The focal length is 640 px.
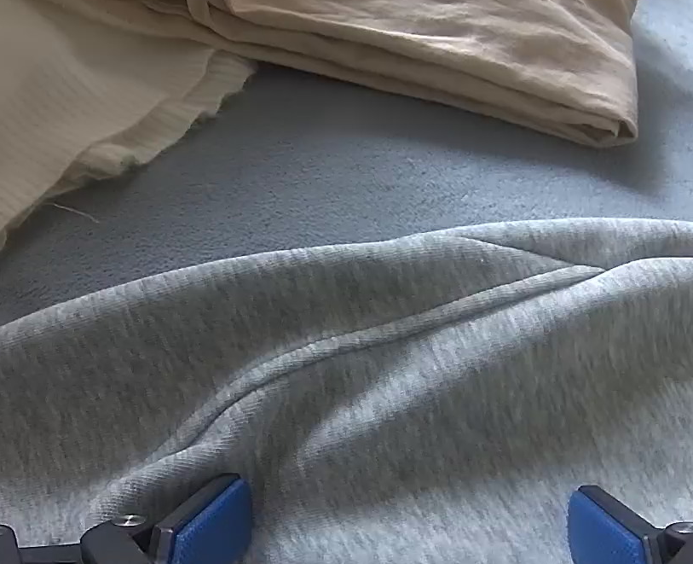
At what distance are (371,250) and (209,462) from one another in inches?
2.94

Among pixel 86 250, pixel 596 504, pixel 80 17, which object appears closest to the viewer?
pixel 596 504

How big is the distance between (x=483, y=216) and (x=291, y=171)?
0.081m

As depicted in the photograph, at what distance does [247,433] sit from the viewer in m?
0.161

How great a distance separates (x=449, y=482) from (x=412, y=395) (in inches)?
1.00

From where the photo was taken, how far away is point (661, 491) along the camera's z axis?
0.159 meters

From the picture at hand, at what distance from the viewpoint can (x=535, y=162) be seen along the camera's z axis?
275 mm

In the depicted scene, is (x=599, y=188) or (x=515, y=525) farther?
(x=599, y=188)

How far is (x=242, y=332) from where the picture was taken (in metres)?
0.175

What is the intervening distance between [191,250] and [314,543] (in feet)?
0.402

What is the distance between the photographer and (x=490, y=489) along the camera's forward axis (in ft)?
0.530

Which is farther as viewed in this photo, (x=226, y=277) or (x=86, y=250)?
(x=86, y=250)

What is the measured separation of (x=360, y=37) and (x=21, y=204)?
6.60 inches

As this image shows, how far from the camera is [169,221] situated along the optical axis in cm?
24.4

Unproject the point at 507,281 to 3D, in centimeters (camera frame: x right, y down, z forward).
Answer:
(4.7, -0.1, 18.5)

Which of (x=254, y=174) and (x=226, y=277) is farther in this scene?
(x=254, y=174)

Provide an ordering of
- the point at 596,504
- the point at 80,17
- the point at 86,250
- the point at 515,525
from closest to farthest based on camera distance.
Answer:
the point at 596,504
the point at 515,525
the point at 86,250
the point at 80,17

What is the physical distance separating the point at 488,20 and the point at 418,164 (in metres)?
0.090

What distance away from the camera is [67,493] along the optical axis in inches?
6.27

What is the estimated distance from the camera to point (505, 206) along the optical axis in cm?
25.2

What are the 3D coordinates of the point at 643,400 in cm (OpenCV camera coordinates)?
(8.9, 3.4, 17.5)

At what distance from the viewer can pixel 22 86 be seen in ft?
0.853

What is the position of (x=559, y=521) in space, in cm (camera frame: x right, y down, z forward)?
(5.6, 6.3, 15.5)
